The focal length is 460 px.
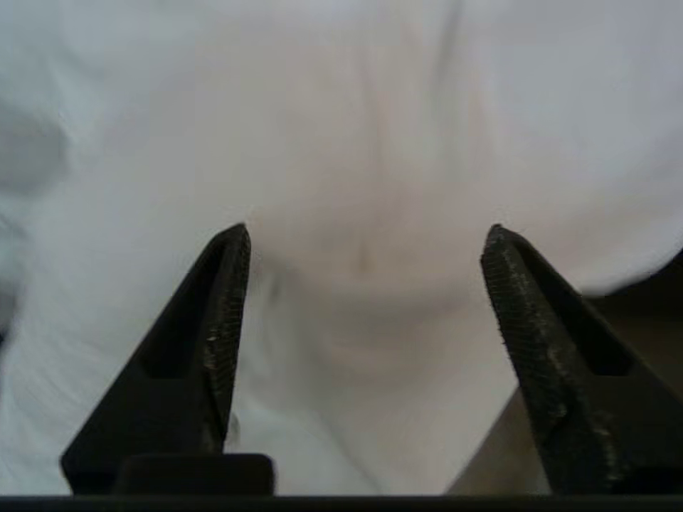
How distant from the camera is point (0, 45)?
0.271 m

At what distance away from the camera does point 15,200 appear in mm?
393

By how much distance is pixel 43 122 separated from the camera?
0.304 m

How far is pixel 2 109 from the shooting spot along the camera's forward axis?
298 millimetres

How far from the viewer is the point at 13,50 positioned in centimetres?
27.3
